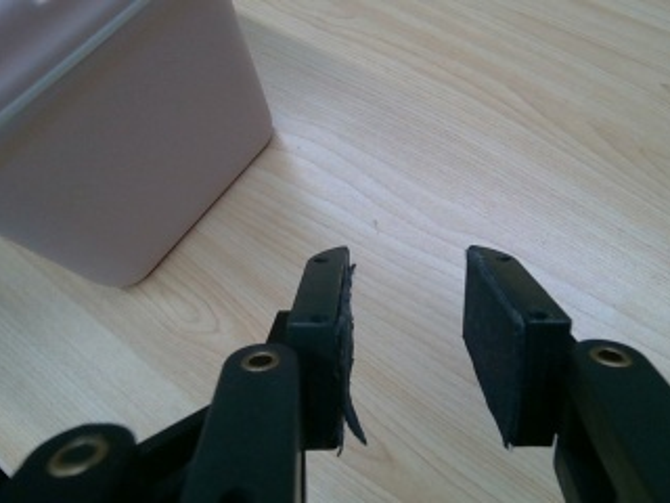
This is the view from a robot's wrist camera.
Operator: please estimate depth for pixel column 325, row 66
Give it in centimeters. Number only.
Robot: 32.7
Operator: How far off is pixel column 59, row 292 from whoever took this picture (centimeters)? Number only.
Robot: 28.4
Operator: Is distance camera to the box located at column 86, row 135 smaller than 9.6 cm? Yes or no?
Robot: no
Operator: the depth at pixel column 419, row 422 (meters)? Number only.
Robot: 0.227
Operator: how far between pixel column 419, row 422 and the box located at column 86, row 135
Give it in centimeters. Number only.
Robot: 19.8
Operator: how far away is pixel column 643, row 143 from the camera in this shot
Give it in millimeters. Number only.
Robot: 269
